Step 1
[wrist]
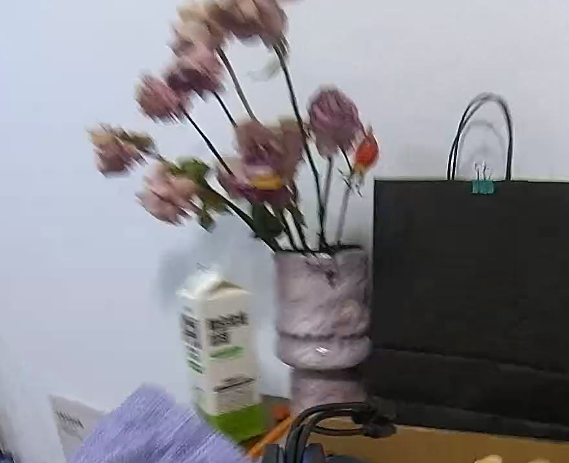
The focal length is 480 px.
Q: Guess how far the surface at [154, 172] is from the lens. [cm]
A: 56.3 cm
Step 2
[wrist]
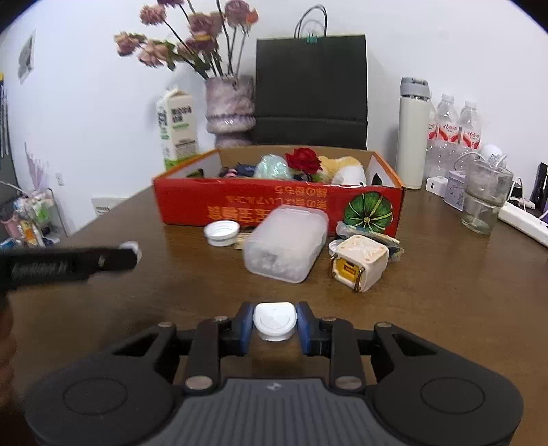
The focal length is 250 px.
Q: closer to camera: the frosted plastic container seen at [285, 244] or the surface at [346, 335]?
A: The surface at [346, 335]
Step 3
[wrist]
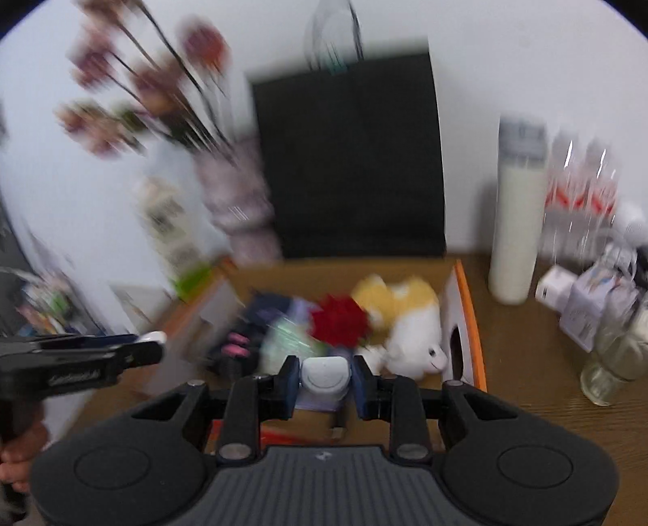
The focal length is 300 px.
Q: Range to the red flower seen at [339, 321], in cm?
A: 29.0 cm
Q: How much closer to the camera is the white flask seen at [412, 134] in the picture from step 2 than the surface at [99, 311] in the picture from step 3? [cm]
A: 89.0 cm
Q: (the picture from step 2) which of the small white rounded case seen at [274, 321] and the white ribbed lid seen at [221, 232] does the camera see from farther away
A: The white ribbed lid
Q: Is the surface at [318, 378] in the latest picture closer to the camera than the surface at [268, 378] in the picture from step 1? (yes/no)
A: Yes
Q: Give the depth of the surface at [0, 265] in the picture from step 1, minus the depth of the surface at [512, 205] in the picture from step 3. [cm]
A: 98.6 cm
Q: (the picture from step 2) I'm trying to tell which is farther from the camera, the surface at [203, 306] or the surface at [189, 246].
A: The surface at [189, 246]
